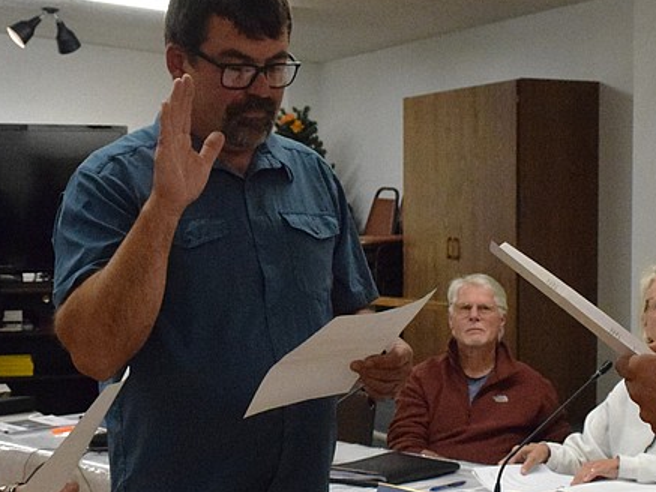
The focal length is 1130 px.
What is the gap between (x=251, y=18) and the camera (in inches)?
62.0

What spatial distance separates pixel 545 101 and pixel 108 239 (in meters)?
4.89

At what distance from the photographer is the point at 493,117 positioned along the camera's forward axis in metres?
6.21

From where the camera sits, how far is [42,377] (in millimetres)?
6003

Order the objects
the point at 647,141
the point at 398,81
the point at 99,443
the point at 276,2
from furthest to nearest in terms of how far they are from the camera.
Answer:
1. the point at 398,81
2. the point at 647,141
3. the point at 99,443
4. the point at 276,2

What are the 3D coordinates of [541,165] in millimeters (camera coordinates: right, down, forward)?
(1152, -427, 6156)

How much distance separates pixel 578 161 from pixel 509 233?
0.60 m

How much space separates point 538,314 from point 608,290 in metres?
0.54

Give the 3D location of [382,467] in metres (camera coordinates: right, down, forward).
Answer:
(0.14, 0.59, 2.99)

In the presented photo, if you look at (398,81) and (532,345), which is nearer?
(532,345)

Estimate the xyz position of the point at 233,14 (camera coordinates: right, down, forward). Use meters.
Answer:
(-0.13, -0.31, 1.57)

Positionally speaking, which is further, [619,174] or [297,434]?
[619,174]

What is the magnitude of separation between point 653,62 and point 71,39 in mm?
3667

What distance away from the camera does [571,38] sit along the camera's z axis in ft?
21.8

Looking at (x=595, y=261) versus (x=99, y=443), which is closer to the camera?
(x=99, y=443)

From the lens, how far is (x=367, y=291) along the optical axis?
1.89m

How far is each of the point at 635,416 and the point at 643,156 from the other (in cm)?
274

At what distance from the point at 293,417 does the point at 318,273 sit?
236mm

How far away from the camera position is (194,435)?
158 centimetres

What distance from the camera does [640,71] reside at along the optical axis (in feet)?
18.6

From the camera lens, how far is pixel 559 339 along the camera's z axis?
20.0ft

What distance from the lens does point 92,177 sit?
1.63 metres

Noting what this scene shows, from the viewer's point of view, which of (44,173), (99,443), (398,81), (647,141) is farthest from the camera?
(398,81)
